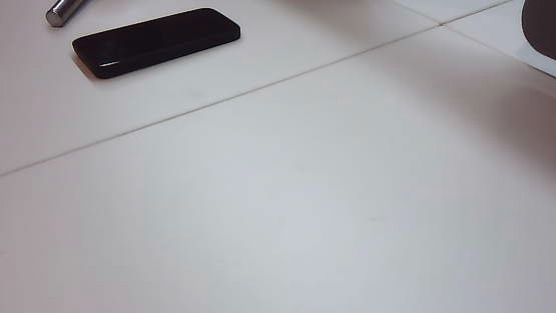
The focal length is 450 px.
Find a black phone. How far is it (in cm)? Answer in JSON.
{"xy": [116, 52], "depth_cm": 46.0}
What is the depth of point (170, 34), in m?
0.491
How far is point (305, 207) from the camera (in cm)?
32.3
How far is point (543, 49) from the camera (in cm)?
43.6
